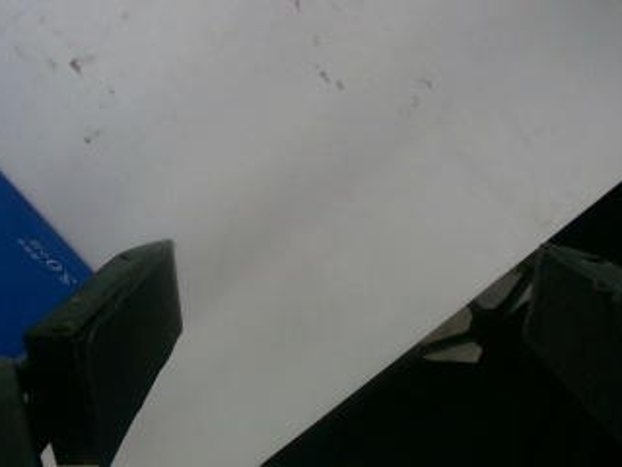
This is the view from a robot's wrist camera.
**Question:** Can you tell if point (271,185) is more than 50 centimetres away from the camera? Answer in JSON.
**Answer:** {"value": false}

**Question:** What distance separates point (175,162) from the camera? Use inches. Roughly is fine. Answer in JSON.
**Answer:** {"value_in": 10}

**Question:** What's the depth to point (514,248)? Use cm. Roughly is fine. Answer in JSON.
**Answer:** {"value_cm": 26}

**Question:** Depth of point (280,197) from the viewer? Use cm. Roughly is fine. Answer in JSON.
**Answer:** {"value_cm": 25}

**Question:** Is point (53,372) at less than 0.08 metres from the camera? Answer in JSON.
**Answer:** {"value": true}

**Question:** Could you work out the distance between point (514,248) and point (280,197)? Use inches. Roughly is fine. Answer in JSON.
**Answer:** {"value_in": 6}

